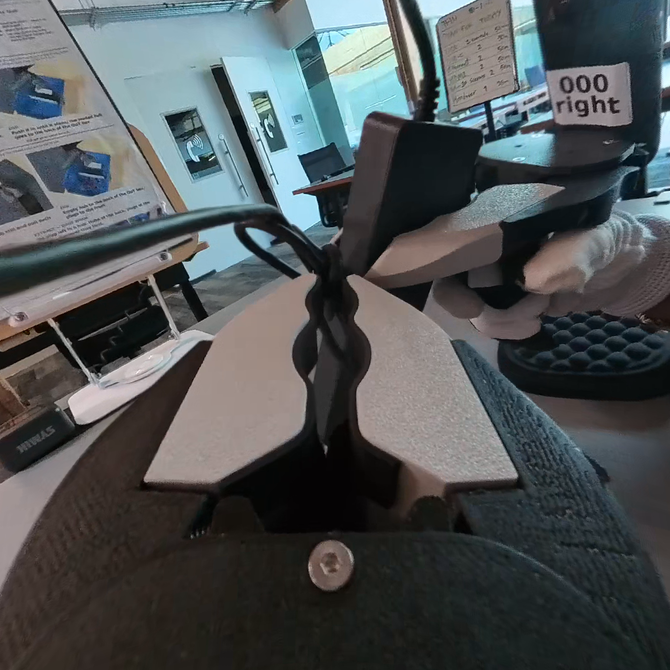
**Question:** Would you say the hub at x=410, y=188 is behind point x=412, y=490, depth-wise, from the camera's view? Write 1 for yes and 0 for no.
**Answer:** 1

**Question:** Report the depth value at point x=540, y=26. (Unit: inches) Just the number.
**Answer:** 6.5

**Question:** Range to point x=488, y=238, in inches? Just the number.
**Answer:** 5.6

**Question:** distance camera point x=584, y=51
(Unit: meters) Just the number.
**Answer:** 0.159

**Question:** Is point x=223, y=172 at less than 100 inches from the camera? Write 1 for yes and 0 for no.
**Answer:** 0

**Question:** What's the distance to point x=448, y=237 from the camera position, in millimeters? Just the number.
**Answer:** 142

